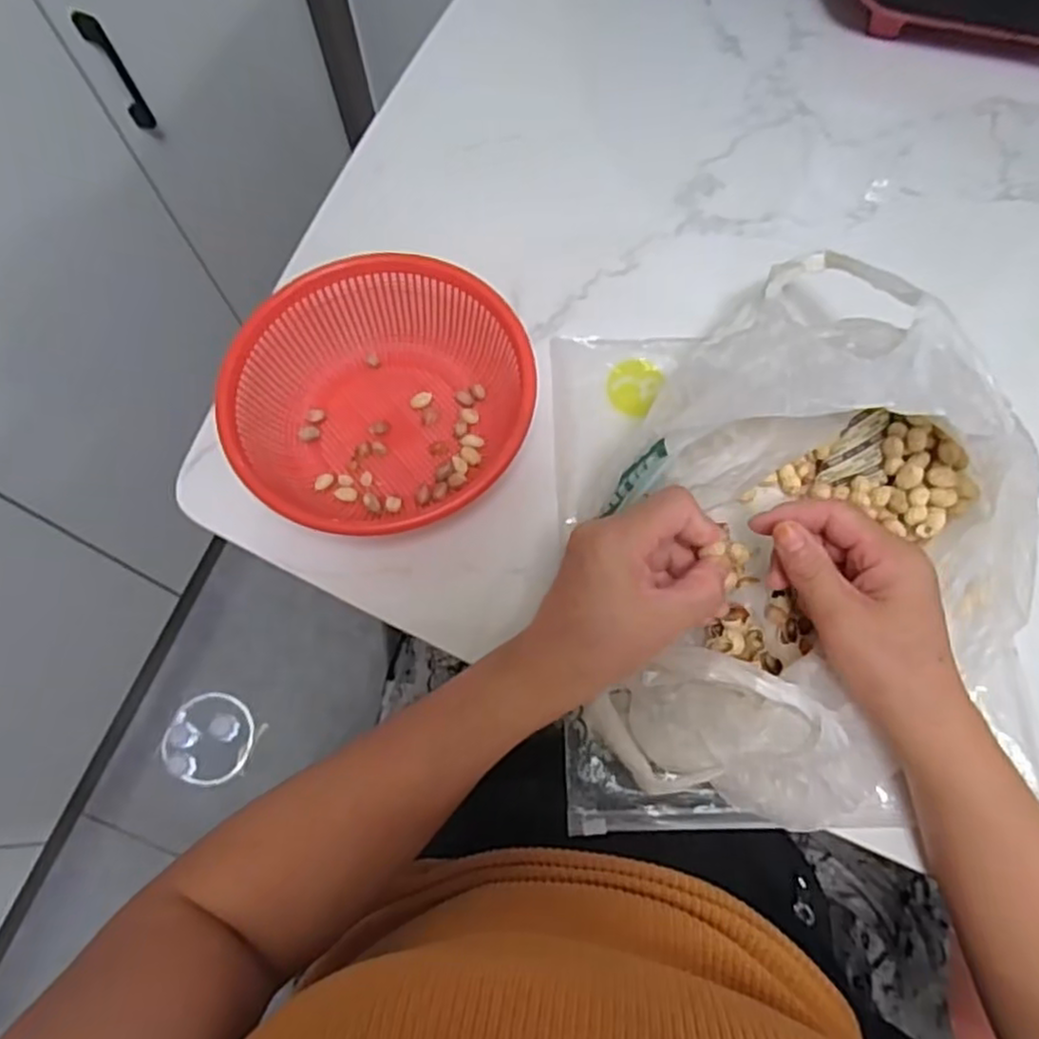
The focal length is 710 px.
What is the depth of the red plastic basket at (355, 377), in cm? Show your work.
Endpoints: (214, 393), (536, 393)
Actual size ≈ 19.3 cm
Size in pixels = 536 − 214 = 322 px
Distance = focal length × actual size ÷ size in pixels = 710 × 19.3 ÷ 322 = 42.6 cm
